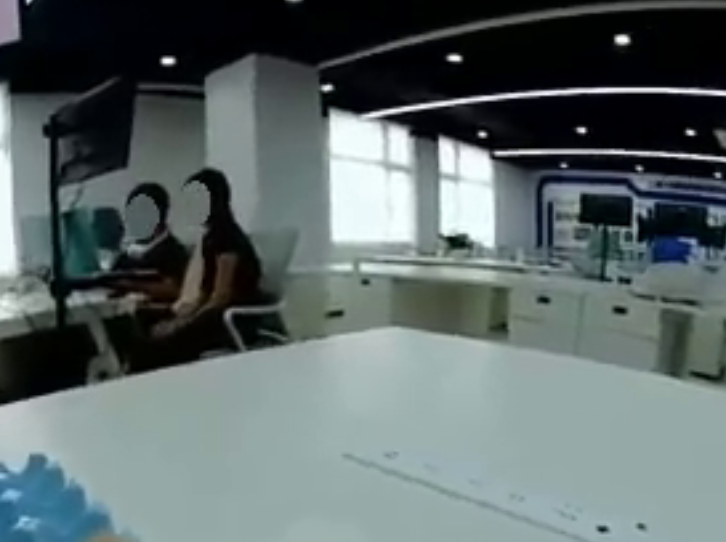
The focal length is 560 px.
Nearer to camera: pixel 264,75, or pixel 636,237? Pixel 264,75
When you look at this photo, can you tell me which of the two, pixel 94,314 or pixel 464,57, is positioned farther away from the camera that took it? Pixel 464,57
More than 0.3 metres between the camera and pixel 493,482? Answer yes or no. Yes
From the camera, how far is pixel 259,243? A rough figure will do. 2.5 metres
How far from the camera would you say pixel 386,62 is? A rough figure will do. 5.1 metres
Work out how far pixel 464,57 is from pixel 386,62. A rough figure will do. 0.7 metres
